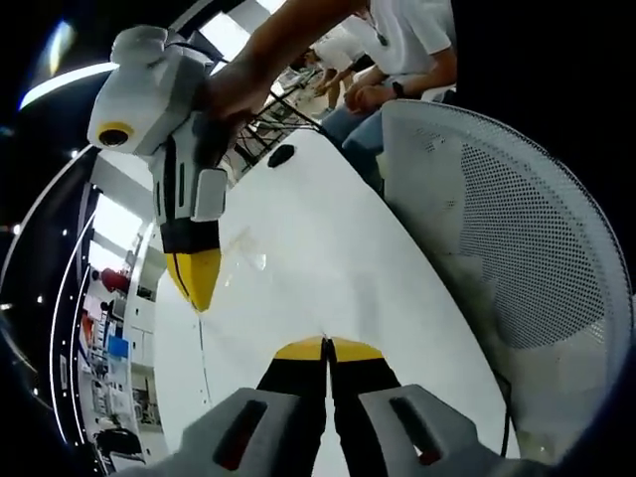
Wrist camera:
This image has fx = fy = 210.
From where the camera stands, is the point at (417, 354) or the point at (216, 250) closer? Reply in plain English.
The point at (216, 250), I think.
Estimate how far the point at (370, 270) lies from the point at (417, 354) in the physical scene. Reply in plain English.
Roughly 14.3 cm.
Give the depth of the point at (395, 267) relative to the camera. Reply in plain English.
Estimated at 28.9 cm.
what's the real distance the point at (173, 301) to the point at (395, 267)
Reply in plain English.
Looks like 90.1 cm.
Depth reading at the point at (404, 343)? Reply in plain English.
It's roughly 23.3 cm from the lens.
depth of the point at (282, 242)
Reply in plain English.
45.2 cm or so.
